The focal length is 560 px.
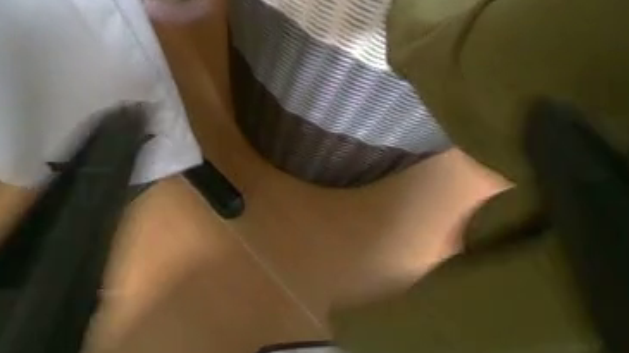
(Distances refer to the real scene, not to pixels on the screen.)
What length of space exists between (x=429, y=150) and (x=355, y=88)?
0.17 metres

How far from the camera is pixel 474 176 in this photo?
965 millimetres

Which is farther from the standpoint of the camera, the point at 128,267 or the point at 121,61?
the point at 128,267

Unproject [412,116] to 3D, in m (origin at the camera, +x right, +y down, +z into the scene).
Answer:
(0.115, -0.072, 0.662)

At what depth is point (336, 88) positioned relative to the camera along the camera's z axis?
2.193 feet

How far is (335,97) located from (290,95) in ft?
0.23

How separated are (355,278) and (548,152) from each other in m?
0.72

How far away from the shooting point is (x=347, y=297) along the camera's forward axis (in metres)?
0.83

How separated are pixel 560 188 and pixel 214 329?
70.2cm

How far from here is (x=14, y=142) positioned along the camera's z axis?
0.46 meters

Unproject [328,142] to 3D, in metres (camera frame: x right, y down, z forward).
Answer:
(0.018, -0.049, 0.770)

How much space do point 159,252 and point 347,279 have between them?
27.8cm

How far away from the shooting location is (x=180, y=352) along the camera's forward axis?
29.98 inches

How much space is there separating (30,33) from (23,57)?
0.080ft

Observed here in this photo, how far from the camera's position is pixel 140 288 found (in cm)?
78.5

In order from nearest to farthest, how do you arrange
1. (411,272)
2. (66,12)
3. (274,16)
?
(66,12)
(274,16)
(411,272)

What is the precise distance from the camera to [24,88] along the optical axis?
408 millimetres

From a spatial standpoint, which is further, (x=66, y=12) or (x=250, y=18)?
(x=250, y=18)

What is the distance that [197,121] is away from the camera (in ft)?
2.98

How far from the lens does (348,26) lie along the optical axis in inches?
23.07

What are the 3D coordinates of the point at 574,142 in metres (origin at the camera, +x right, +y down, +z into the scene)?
(0.064, -0.009, 0.141)

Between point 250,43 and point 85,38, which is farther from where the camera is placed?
point 250,43

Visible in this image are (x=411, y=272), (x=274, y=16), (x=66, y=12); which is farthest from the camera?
(x=411, y=272)
